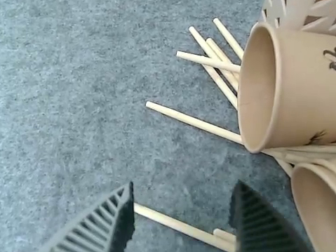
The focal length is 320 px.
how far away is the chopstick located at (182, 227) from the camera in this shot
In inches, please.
Roughly 7.5 inches.
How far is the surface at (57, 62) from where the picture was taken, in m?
Roughly 0.264 metres.
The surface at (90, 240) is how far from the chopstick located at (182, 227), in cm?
Roughly 10.7 centimetres.
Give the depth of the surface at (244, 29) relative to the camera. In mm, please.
Roughly 275 millimetres.
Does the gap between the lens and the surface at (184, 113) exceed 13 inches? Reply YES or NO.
NO.
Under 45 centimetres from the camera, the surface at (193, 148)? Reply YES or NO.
YES.
